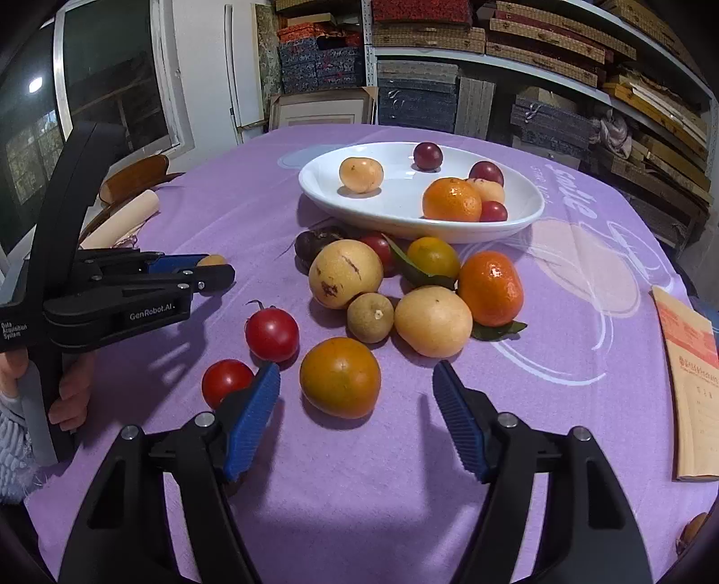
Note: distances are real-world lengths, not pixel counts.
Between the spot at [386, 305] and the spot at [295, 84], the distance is 1743 millimeters.
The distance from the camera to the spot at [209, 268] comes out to 174 millimeters.
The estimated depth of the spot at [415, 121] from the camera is 1157 millimeters.
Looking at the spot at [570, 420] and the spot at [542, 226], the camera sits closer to the spot at [570, 420].
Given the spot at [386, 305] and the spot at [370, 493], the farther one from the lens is the spot at [386, 305].
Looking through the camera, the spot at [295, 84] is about 1277 millimeters away.
